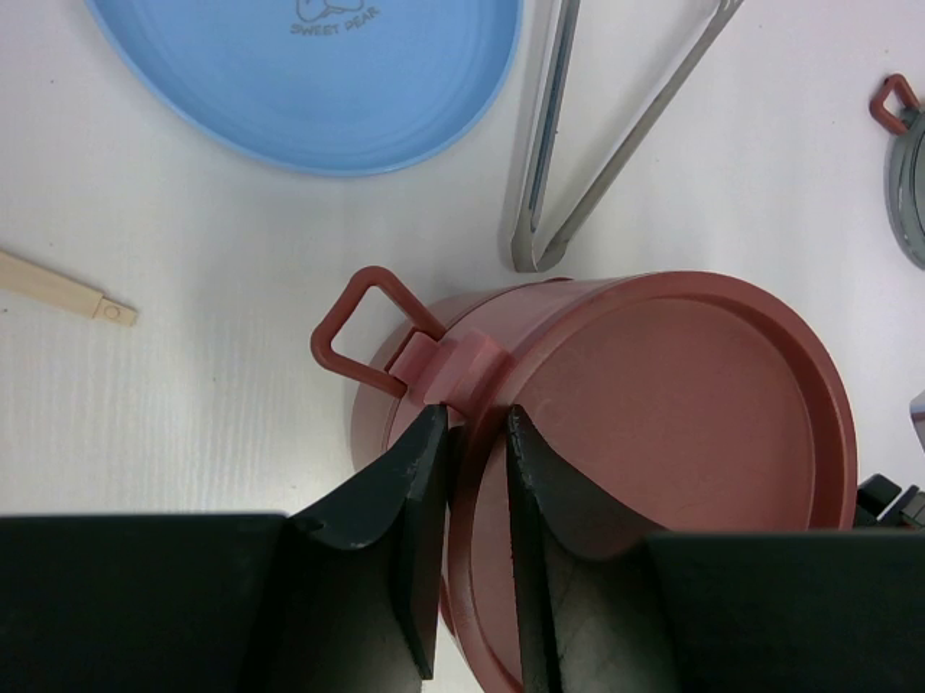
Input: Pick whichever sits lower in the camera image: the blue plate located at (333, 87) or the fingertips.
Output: The fingertips.
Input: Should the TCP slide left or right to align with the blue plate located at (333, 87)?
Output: Left.
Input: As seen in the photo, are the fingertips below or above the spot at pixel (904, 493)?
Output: Above.
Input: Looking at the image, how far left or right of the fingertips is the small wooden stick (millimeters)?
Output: Left by 190 millimeters.
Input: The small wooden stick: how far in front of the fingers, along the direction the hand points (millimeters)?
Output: Approx. 90 millimeters.
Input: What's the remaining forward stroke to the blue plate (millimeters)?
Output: Approx. 192 millimeters.
